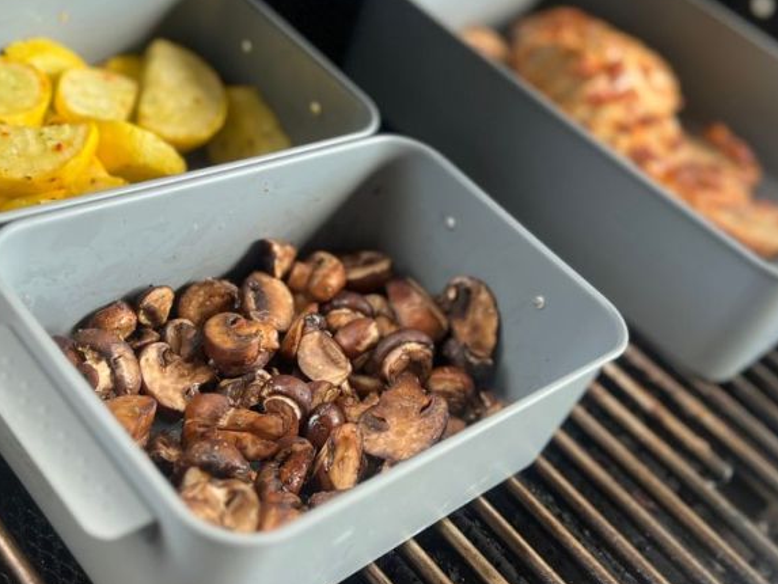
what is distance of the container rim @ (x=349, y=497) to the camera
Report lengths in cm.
~41.3 centimetres.
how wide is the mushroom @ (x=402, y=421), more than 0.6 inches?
Yes.
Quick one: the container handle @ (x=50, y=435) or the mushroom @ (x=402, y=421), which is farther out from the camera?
The mushroom.
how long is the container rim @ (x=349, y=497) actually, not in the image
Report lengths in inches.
~6.3 inches.
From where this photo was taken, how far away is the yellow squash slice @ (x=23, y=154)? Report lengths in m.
~0.509 metres.
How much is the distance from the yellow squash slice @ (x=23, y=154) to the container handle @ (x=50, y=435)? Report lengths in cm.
~13.0 centimetres.
